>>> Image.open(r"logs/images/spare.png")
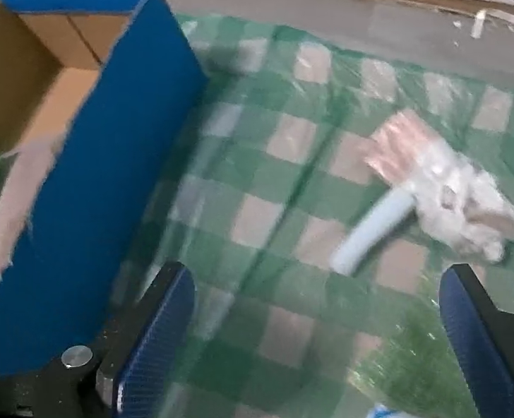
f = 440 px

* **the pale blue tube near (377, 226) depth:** 269 mm
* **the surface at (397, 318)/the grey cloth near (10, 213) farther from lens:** The grey cloth near (10, 213)
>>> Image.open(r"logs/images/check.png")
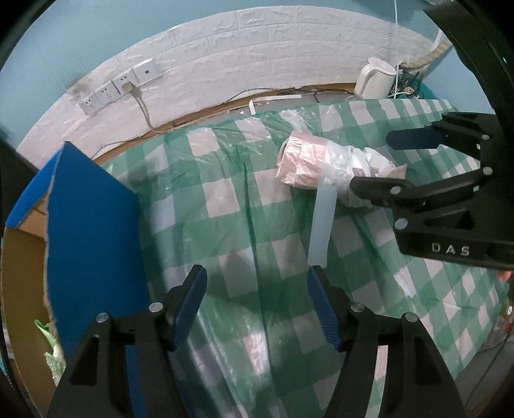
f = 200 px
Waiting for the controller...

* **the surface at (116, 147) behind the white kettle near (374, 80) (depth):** 216 mm
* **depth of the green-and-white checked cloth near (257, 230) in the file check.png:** 165 mm
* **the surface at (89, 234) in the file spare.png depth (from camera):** 275 mm
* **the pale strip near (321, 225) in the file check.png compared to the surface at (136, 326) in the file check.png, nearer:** The surface at (136, 326) in the file check.png
